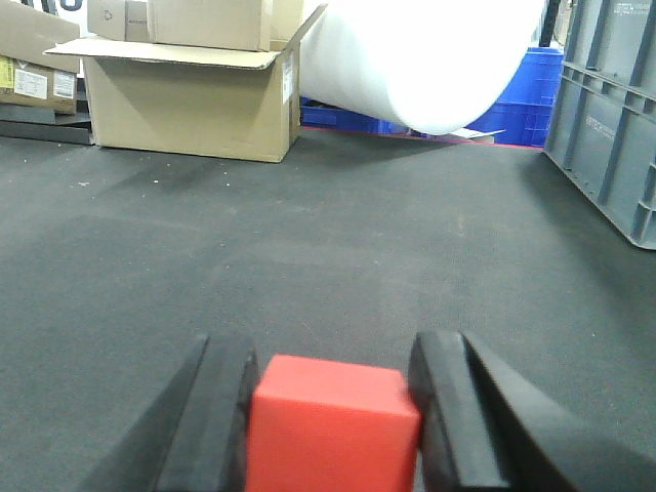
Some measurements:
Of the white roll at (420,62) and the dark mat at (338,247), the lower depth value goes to the dark mat.
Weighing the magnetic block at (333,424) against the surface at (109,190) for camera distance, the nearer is the magnetic block at (333,424).
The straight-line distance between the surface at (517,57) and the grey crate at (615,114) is 453 mm.
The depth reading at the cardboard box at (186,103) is 1115 mm.
